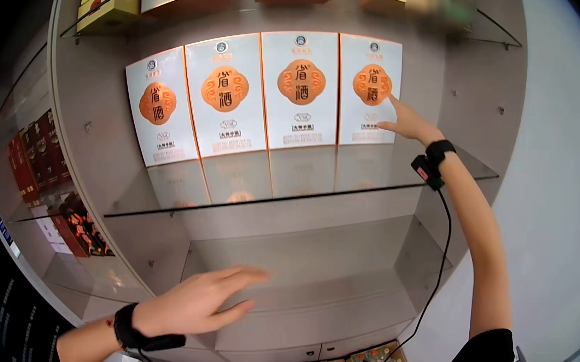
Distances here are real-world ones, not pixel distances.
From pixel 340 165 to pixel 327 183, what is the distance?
63 millimetres

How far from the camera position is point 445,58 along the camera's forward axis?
544 mm

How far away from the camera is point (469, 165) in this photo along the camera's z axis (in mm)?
521

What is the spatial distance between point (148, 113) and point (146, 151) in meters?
0.107

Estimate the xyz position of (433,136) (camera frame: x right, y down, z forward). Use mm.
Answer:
(237, -79, 301)

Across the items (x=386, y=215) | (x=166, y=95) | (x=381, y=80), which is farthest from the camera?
(x=386, y=215)

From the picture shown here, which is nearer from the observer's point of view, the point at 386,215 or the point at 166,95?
the point at 166,95

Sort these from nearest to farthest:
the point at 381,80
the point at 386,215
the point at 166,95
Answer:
the point at 166,95 → the point at 381,80 → the point at 386,215

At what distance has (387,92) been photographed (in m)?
0.490

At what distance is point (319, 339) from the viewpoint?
76.9 centimetres

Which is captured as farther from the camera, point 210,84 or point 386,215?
point 386,215

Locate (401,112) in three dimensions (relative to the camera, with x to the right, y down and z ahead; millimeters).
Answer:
(210, -135, 360)

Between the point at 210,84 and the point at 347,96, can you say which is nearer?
the point at 210,84

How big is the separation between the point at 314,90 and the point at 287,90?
61 millimetres

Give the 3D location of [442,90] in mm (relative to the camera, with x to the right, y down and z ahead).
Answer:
(560, -354, 616)

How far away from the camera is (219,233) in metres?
0.749

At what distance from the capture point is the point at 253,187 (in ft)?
1.924

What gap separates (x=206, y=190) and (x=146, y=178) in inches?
7.35

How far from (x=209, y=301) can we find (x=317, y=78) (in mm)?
473

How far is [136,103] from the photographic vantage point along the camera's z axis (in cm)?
42.2

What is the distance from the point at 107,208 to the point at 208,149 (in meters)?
0.294

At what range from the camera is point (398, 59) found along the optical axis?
1.470 ft

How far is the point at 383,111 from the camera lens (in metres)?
0.516
